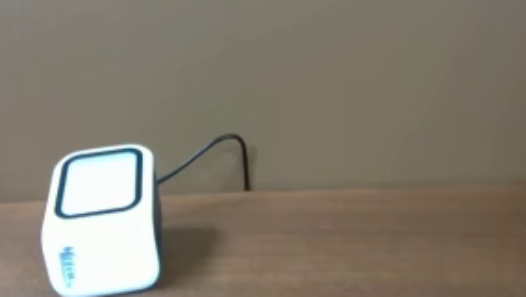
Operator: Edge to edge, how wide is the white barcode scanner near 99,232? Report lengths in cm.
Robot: Looks like 9.3 centimetres.
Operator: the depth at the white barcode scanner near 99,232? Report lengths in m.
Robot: Somewhere near 0.471 metres.
